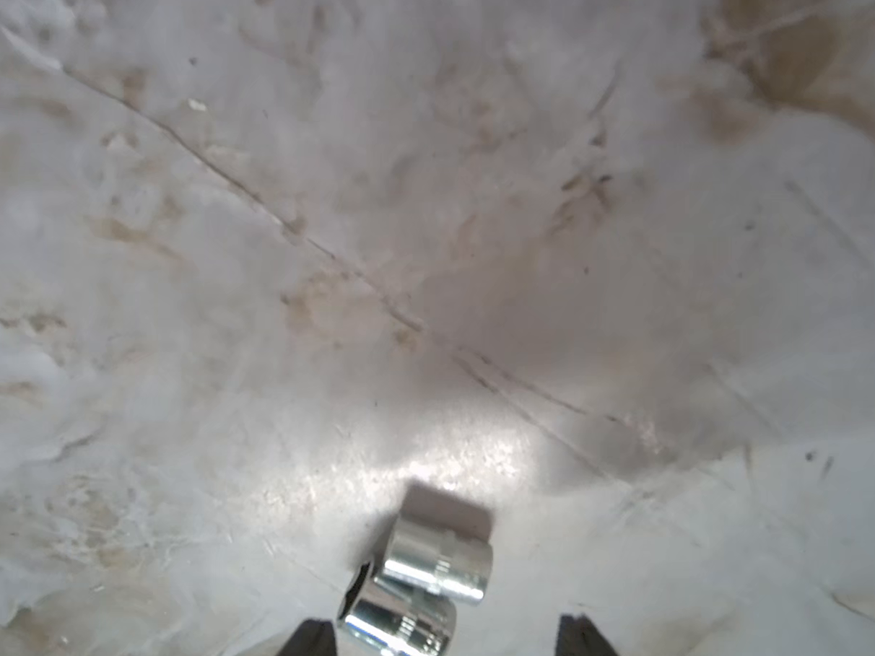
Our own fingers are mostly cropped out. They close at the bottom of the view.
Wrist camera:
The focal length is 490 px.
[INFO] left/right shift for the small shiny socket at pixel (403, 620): Left 0.5 inches
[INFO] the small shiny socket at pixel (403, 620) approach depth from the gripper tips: 0.6 inches
